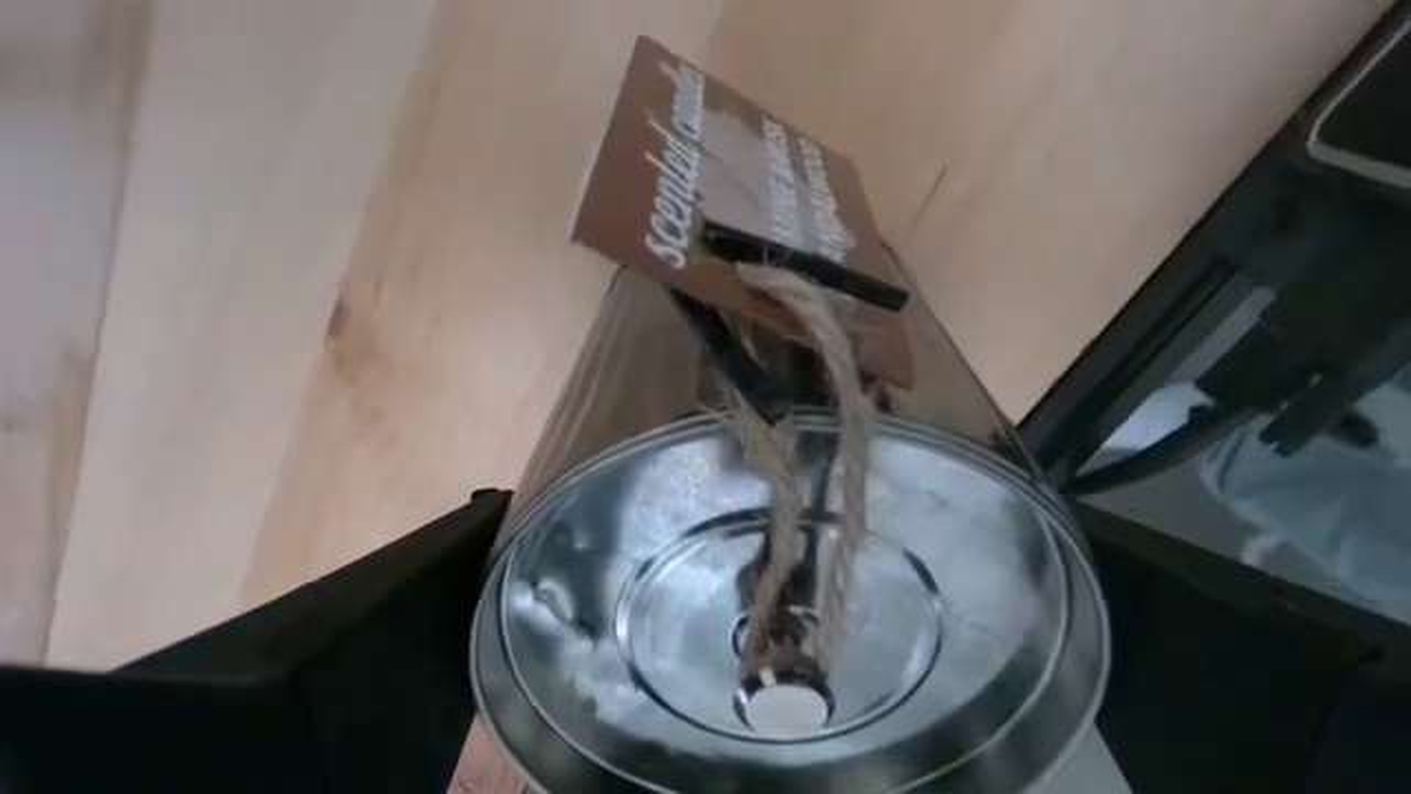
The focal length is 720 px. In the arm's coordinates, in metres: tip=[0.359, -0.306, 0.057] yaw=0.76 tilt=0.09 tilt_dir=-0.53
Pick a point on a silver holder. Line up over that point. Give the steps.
Silver holder: pixel (781, 596)
Going straight down, the gripper lands at: (777, 528)
Offset right in the picture ~ -0.002 m
Offset up in the picture ~ 0.009 m, ignoring height (the point only appears below the landing spot because of the viewpoint)
Picture right, in the arm's axes = (cos(yaw), sin(yaw)) = (cos(0.76), sin(0.76)) = (0.725, 0.689)
Picture up, in the arm's axes = (-sin(yaw), cos(yaw)) = (-0.689, 0.725)
Move = offset right * picture right + offset up * picture up = -0.002 * (0.725, 0.689) + 0.009 * (-0.689, 0.725) = (-0.008, 0.005) m
Goal = tip + move = (0.359, -0.306) + (-0.008, 0.005) = (0.351, -0.301) m
Length of the move = sqrt((-0.008)**2 + 0.005**2) = 0.009 m
Lined up already (within 0.02 m)? 0.009 < 0.02, so yes
